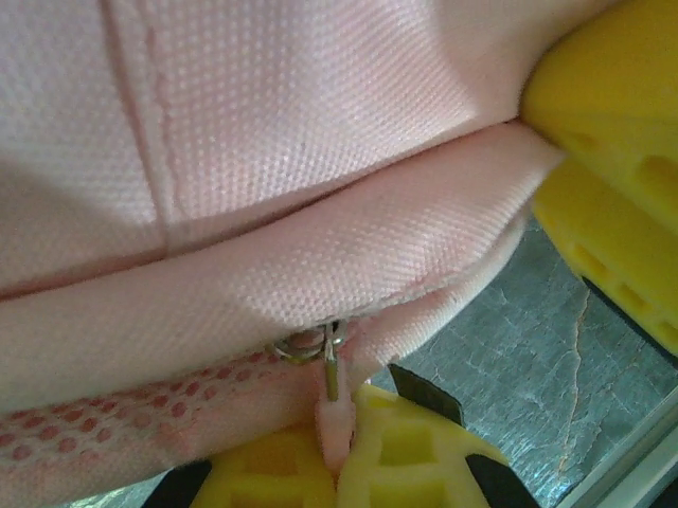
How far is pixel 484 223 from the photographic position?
2.53 inches

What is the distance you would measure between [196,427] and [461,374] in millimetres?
115

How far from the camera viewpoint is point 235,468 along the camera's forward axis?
61 mm

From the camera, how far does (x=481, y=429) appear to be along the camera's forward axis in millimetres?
160

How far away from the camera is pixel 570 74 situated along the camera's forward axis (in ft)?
0.210

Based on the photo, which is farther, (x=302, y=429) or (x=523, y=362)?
(x=523, y=362)

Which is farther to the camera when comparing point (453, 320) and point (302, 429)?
point (453, 320)

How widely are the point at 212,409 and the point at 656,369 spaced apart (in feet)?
0.713

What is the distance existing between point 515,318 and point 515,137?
0.107 m

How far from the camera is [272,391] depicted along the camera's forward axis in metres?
0.065

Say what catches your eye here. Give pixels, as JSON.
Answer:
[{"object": "backpack", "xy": [265, 127]}]

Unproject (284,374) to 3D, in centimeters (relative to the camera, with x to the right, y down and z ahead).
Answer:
(-0.8, 1.9, 6.6)

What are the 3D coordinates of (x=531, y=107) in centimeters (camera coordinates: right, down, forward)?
(3.3, -2.5, 7.0)

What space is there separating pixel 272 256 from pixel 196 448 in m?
0.032

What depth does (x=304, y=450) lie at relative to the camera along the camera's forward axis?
6.6cm

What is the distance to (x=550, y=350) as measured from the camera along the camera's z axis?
0.551 feet

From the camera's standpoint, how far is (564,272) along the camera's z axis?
16.6 cm

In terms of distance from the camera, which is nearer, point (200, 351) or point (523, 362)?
point (200, 351)
